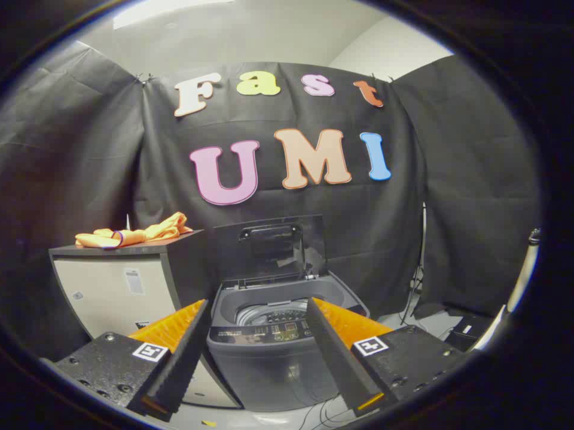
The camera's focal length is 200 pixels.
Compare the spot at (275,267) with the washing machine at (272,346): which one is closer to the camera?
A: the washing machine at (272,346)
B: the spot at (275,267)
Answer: A: the washing machine at (272,346)
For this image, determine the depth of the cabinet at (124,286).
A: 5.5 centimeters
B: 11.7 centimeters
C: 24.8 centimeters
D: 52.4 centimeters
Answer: C: 24.8 centimeters
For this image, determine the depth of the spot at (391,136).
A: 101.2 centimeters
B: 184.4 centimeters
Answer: A: 101.2 centimeters
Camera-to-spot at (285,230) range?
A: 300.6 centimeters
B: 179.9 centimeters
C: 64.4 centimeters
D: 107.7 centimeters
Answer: C: 64.4 centimeters
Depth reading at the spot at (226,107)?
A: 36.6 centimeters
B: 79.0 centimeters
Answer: B: 79.0 centimeters
